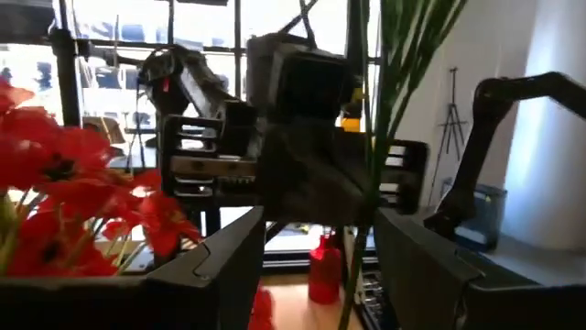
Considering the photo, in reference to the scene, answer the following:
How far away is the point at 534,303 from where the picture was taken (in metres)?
0.044

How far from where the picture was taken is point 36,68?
251.0 centimetres

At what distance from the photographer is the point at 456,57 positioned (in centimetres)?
273.7

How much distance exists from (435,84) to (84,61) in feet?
9.173

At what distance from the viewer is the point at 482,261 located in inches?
2.59

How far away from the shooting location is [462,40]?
8.868ft

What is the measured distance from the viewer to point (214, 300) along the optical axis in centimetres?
5.6

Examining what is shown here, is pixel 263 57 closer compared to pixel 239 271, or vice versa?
pixel 239 271

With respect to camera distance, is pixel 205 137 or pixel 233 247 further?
pixel 205 137

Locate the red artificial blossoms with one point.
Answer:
(55, 174)

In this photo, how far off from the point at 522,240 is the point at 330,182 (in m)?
3.197

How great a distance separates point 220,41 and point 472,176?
8.536ft

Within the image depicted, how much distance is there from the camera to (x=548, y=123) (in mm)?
2385

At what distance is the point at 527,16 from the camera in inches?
99.30

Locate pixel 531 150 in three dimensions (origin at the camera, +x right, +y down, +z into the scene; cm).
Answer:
(202.1, -15.4, 251.2)

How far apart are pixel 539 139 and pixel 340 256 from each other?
276.1cm

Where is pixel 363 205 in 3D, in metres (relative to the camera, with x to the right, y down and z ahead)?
(0.028, 0.016, 0.124)
